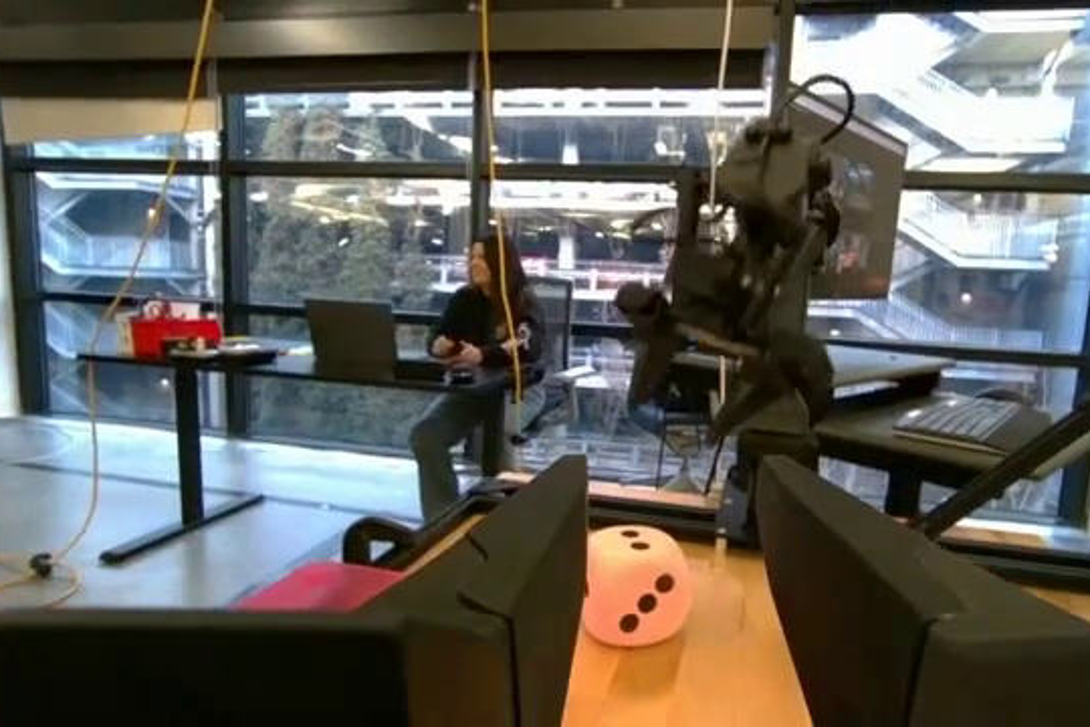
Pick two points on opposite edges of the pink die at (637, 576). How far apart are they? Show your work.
Actual size ≈ 9.3 cm
Endpoints: (637, 528), (637, 645)
Size in pixels = 645 - 528 = 117 px
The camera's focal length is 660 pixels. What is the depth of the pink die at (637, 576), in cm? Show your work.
Distance from the camera = focal length × actual size / size in pixels = 660 × 9.3 / 117 = 52.5 cm
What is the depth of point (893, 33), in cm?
245.9
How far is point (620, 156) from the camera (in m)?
2.722
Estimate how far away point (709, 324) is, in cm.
51.7
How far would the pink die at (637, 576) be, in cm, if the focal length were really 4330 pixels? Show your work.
Distance from the camera = focal length × actual size / size in pixels = 4330 × 9.3 / 117 = 344.2 cm
